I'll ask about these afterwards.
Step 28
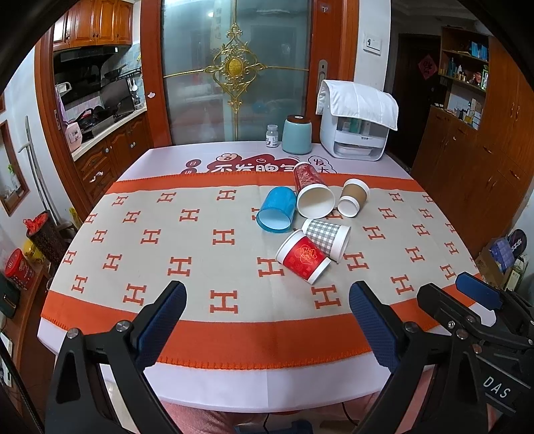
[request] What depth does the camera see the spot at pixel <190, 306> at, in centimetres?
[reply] 32.4
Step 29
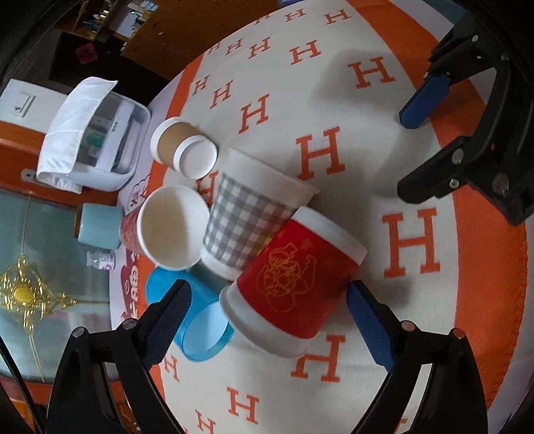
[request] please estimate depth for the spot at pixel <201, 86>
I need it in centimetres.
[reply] 35.1
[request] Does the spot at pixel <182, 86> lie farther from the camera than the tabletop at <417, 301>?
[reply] Yes
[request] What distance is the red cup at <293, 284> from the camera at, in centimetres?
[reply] 11.5
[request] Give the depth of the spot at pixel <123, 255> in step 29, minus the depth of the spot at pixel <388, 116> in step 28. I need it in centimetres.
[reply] -16.0
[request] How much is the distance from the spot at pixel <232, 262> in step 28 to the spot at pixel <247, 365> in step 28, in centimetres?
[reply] 20.0
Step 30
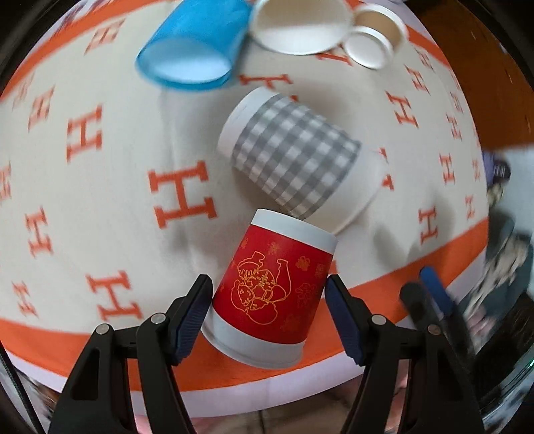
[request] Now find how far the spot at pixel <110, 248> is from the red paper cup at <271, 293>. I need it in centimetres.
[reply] 14.8
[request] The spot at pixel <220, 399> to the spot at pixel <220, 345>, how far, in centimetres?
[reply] 16.5
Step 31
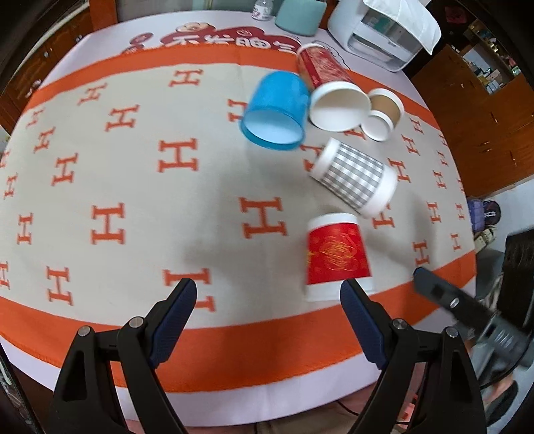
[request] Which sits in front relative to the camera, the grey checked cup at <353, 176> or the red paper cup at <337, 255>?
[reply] red paper cup
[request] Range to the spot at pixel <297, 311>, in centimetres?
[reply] 21.3
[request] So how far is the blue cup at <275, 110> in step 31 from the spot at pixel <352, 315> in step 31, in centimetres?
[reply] 19.8
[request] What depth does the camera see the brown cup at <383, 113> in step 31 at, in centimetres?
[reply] 25.8
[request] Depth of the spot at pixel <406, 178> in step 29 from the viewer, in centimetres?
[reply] 9.0
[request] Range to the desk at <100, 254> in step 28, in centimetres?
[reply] 38.6
